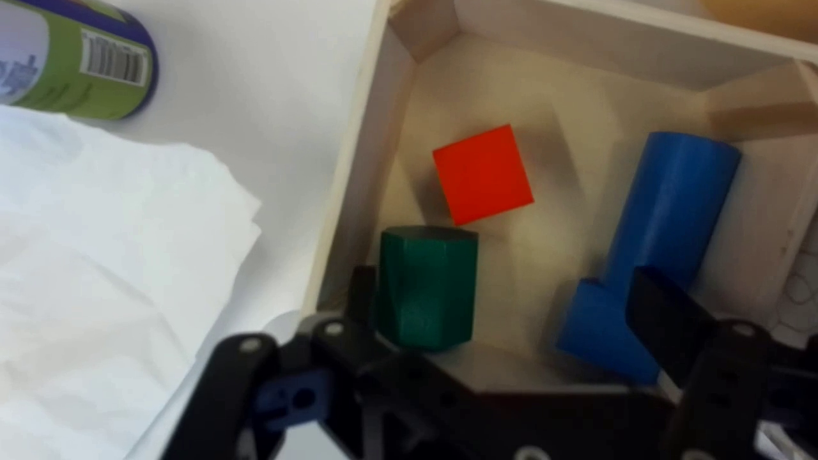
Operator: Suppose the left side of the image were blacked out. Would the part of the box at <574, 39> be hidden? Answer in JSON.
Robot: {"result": "no"}
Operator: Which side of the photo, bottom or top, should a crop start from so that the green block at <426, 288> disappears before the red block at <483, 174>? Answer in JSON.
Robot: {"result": "bottom"}
